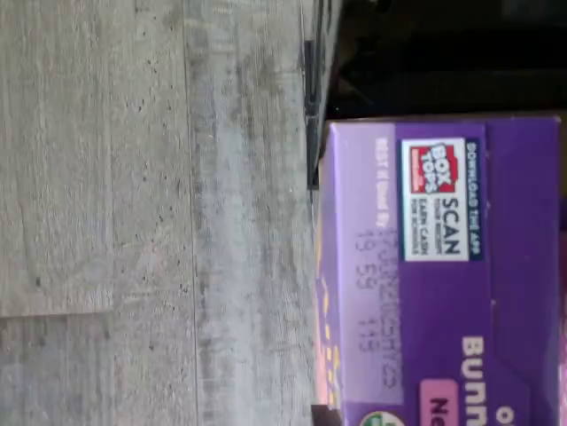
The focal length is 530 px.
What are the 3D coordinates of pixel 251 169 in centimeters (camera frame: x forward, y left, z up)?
(38.7, 2.9, 3.9)

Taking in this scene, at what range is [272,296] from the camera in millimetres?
381

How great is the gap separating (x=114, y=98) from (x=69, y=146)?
4.7 centimetres

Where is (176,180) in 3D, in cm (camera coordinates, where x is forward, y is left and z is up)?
(38.6, 8.3, 3.0)

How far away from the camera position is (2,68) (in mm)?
392

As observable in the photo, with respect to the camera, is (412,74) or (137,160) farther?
(137,160)

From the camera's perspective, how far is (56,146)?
388 millimetres

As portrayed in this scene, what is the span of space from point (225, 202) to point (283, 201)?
0.139 ft

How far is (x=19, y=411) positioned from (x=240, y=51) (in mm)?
298

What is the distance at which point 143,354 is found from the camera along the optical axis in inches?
14.83

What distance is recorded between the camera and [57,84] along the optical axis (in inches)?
15.40

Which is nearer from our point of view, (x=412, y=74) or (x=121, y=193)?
(x=412, y=74)

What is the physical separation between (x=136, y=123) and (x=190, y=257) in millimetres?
105

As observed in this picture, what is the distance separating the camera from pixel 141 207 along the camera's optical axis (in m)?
0.39

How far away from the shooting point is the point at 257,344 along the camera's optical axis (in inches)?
14.88

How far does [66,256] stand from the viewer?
0.38 metres

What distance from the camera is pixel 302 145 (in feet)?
1.28

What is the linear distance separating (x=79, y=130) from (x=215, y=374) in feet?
0.66

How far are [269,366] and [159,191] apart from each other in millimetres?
148

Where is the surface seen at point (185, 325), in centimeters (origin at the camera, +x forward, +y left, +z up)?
(37.8, 7.5, -7.2)

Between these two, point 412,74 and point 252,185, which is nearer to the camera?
point 412,74
